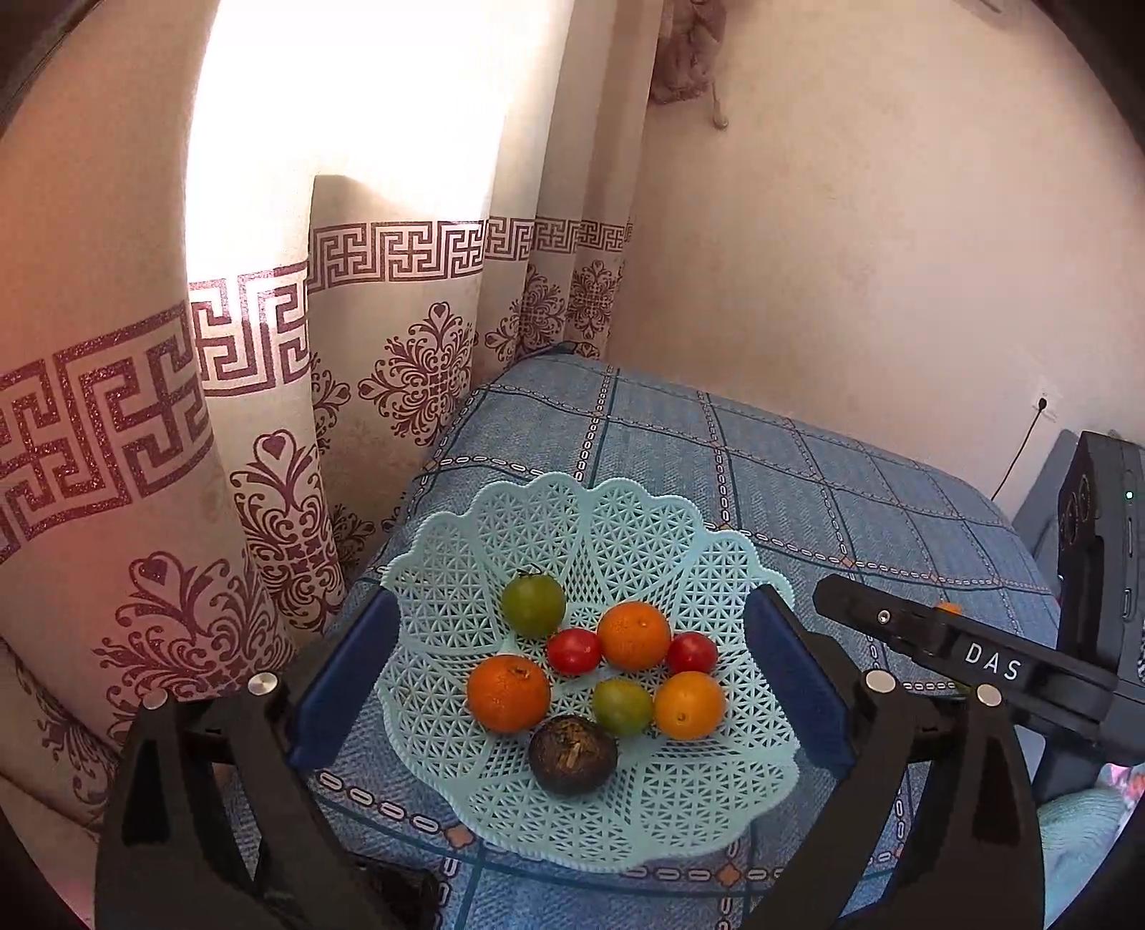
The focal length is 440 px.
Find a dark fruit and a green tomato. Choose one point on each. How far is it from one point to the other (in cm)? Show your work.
Dark fruit: at (573, 755), depth: about 15.7 cm
Green tomato: at (532, 605), depth: about 22.1 cm
Gap in the image plane: about 5.3 cm
Depth gap = 22.1 - 15.7 = 6.4 cm
Straight-line distance = sqrt(gap in the image plane^2 + depth gap^2) = sqrt(5.3^2 + 6.4^2) = 8.3 cm
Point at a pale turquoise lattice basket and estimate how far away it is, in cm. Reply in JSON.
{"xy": [502, 530], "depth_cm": 25.3}
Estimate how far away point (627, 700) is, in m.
0.184
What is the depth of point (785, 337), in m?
1.050
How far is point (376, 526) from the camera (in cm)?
42.3
